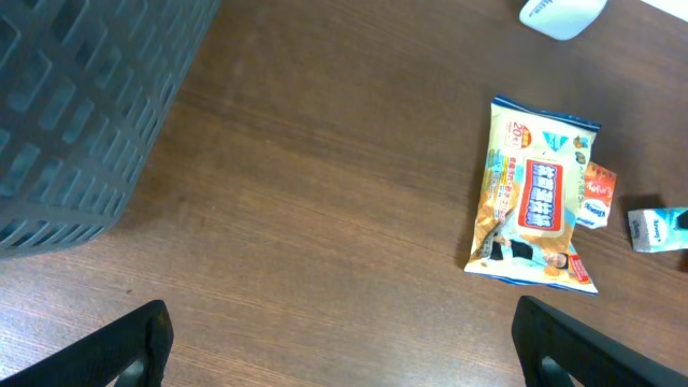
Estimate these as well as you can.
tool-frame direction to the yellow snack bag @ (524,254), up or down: down
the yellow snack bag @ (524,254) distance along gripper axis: 243 mm
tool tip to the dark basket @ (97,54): 194 mm
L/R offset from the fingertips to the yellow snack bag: 197 mm right
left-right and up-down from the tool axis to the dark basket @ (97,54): 132 mm left; 58 mm up
